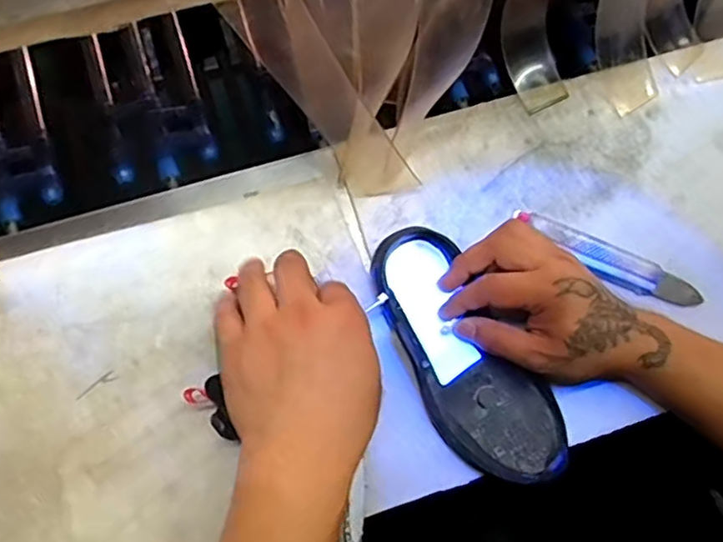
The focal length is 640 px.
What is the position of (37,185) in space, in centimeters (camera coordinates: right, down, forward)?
(-28.9, -7.7, 59.9)

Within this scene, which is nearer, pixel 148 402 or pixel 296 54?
pixel 296 54

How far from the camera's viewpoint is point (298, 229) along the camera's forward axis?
533mm

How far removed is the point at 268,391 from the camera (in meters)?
0.363

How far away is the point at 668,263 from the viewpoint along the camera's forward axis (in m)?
0.526

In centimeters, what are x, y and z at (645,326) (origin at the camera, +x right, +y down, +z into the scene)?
(20.6, 4.0, 45.1)

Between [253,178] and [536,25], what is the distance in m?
0.275

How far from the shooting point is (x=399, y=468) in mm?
483

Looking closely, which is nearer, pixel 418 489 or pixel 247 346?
pixel 247 346

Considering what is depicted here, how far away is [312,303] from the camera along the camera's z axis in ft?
1.299

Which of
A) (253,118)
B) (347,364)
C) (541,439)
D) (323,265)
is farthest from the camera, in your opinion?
(253,118)

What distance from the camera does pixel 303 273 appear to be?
0.411 meters

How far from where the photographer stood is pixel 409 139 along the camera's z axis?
1.809ft

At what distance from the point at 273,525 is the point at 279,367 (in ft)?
0.275

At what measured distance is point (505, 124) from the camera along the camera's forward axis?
56.4 cm

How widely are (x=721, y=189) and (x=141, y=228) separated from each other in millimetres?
500

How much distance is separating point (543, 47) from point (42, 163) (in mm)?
465

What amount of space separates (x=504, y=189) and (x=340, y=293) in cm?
20.7

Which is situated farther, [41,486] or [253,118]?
[253,118]

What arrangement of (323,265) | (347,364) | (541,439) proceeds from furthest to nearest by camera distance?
(323,265) > (541,439) > (347,364)

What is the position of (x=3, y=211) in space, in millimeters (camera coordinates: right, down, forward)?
(-314, -52, 590)

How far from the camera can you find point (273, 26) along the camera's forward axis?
0.391 meters
